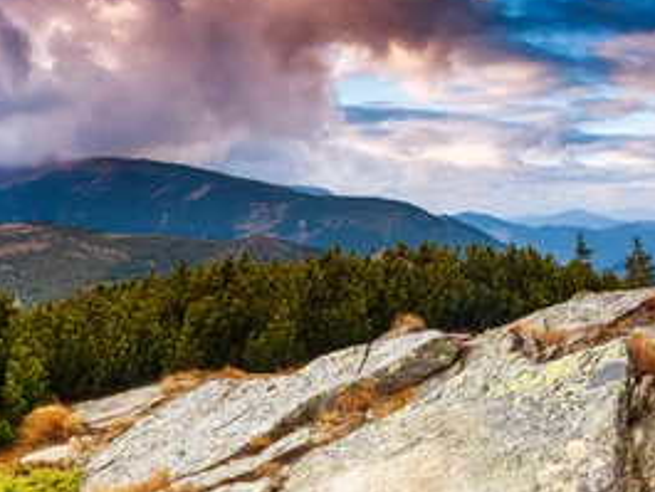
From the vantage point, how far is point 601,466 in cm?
1019

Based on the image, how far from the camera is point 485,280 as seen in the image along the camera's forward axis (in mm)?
30699

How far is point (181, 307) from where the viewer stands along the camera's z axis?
94.6 ft

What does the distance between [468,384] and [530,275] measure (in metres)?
17.1

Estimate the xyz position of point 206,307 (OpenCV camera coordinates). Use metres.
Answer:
(-4.15, 2.13, 26.42)

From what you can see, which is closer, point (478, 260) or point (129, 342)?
point (129, 342)

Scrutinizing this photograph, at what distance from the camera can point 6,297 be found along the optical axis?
27.5 metres

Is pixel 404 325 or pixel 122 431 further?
pixel 404 325

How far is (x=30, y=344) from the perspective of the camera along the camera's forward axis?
925 inches

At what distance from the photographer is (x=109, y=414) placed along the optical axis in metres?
20.8

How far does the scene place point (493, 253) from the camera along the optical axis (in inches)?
1290

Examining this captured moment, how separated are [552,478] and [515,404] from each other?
8.37 ft

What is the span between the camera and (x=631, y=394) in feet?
39.6

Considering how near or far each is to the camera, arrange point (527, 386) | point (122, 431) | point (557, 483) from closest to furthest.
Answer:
point (557, 483), point (527, 386), point (122, 431)

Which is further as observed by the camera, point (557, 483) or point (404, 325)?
point (404, 325)

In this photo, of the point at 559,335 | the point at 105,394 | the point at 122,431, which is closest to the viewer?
the point at 559,335

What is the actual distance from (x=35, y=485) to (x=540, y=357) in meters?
10.1

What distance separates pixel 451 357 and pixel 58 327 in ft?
47.5

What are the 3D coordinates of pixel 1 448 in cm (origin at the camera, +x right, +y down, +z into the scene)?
(-812, 505, 1895)

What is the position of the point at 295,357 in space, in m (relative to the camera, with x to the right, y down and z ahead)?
(-1.06, 3.63, 25.20)

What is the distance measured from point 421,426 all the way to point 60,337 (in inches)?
592

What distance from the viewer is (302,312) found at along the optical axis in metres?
27.0

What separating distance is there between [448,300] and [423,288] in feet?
3.34
